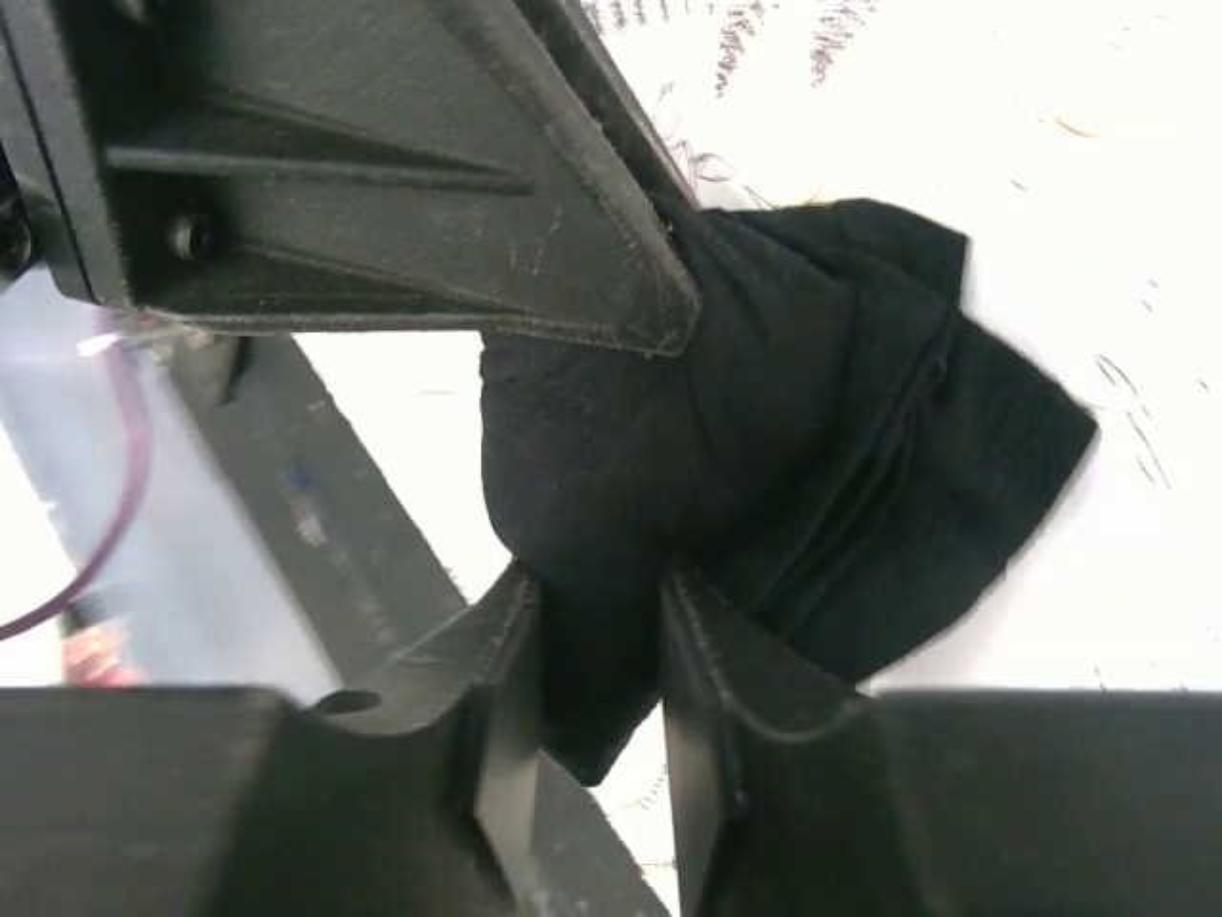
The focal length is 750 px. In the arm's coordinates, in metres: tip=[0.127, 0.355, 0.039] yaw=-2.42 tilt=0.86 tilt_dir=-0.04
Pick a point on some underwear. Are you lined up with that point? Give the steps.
Underwear: at (821, 423)
Going straight down, the gripper lands at: (682, 523)
Error right in the picture ≈ 0.041 m
Error up in the picture ≈ 0.035 m
Picture right, in the arm's axes = (cos(yaw), sin(yaw)) = (cos(-2.42), sin(-2.42)) = (-0.751, -0.661)
Picture up, in the arm's axes = (-sin(yaw), cos(yaw)) = (0.661, -0.751)
Move = error right × picture right + error up × picture up = 0.041 × (-0.751, -0.661) + 0.035 × (0.661, -0.751) = (-0.008, -0.053) m
Target = tip + move = (0.127, 0.355) + (-0.008, -0.053) = (0.119, 0.302) m
Distance to move = √((-0.008)² + (-0.053)²) = 0.054 m
Lined up (within 0.02 m)? 0.054 ≥ 0.02, so no
